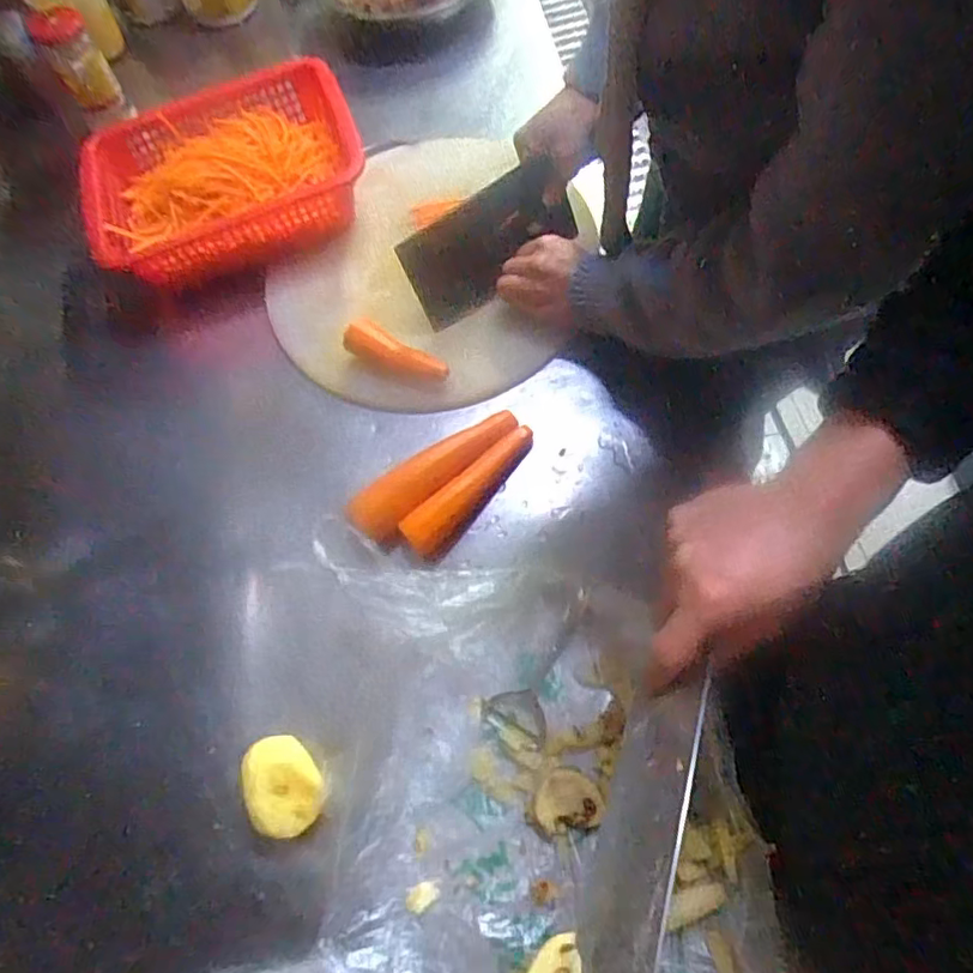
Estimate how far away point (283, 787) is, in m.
0.514
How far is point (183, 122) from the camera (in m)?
0.695
